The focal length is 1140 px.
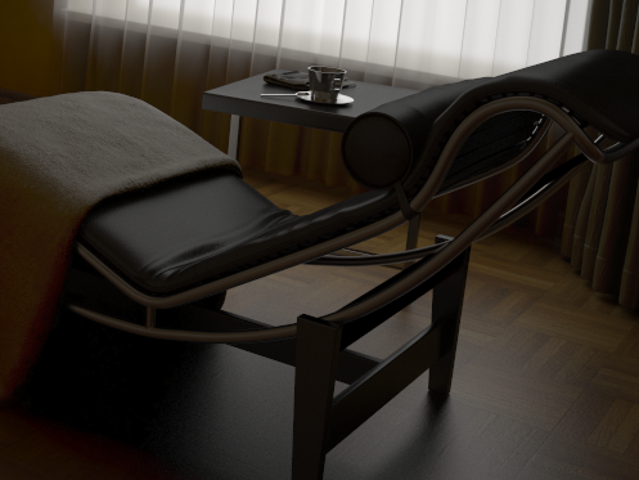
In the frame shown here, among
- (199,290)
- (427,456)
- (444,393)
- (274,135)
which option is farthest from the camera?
(274,135)

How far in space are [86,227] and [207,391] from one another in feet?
1.54

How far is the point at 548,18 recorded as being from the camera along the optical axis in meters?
3.50

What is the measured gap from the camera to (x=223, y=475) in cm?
212

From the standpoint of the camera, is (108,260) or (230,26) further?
(230,26)

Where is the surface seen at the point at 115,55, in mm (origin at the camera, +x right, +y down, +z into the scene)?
(-789, -702, 4311)

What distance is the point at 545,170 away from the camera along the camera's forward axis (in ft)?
5.62

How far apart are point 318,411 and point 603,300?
1512 millimetres

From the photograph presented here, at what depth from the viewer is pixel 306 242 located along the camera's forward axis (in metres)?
1.95

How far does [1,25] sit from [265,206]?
2544 mm

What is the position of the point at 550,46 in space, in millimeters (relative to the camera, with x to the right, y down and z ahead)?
(724, -599, 3531)

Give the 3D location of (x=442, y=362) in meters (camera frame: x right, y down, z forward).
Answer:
(0.26, 0.26, 2.53)

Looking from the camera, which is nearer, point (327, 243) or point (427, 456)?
point (327, 243)

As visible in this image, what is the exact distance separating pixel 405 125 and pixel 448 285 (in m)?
0.72

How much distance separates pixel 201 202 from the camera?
95.9 inches

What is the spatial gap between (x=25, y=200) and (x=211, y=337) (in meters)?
0.46

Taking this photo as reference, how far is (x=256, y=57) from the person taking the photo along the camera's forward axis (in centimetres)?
397

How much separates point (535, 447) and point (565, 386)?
331 millimetres

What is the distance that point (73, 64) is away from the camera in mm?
4395

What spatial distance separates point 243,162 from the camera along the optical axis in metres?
4.09

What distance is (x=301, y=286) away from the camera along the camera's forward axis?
309 centimetres

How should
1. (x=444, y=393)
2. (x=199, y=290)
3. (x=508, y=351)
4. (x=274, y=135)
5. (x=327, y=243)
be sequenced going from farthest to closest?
(x=274, y=135)
(x=508, y=351)
(x=444, y=393)
(x=199, y=290)
(x=327, y=243)

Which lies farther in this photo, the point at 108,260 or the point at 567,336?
the point at 567,336
